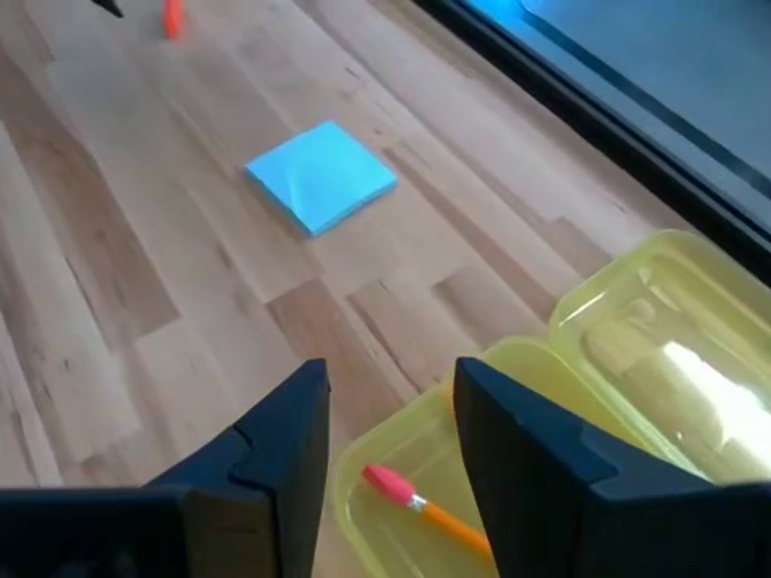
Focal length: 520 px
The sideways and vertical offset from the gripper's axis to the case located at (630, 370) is 5.8 inches right and 3.6 inches down.
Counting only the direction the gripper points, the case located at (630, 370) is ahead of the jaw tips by 6.5 inches.
